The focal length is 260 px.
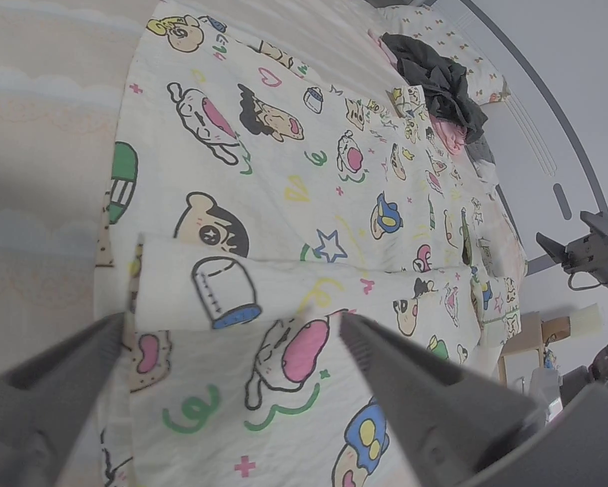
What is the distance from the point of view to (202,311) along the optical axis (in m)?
0.092

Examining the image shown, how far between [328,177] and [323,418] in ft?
0.501

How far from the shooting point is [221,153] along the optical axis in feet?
0.426

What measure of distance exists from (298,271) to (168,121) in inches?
3.96

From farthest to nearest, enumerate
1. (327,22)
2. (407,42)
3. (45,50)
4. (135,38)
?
1. (407,42)
2. (327,22)
3. (135,38)
4. (45,50)

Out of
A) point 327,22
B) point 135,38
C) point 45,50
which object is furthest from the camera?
point 327,22

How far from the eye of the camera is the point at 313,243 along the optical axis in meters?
0.162

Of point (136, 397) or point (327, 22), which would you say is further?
point (327, 22)

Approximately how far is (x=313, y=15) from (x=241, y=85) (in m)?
0.350

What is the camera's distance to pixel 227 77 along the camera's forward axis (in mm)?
153

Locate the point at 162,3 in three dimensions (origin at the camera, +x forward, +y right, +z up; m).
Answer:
(0.122, -0.098, 0.179)

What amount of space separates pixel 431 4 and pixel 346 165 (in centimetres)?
172.5

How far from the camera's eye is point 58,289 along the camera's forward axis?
2.68 inches

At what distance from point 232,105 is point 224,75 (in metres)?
0.029

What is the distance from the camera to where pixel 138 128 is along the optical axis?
3.86 inches

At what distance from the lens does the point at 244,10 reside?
0.211 m

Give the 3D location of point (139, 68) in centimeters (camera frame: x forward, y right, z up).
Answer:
(10.5, -9.0, 9.8)

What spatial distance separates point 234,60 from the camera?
0.540 ft

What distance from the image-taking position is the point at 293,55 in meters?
0.240

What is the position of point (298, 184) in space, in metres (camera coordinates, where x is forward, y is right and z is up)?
(0.169, -0.003, 0.038)

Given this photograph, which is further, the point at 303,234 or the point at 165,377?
the point at 303,234

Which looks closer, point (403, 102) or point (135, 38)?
point (135, 38)
